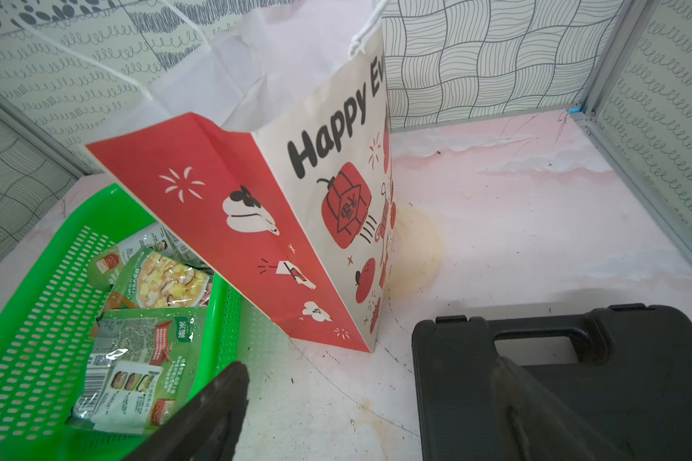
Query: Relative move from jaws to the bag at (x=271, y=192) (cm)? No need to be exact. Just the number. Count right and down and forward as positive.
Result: (-5, -4, 6)
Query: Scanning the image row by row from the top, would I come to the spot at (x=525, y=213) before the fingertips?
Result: yes
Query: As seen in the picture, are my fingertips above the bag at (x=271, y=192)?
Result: no
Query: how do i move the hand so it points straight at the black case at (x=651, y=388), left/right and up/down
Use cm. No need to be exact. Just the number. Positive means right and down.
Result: (21, 10)
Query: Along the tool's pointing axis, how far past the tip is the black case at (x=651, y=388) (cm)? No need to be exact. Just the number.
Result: 6
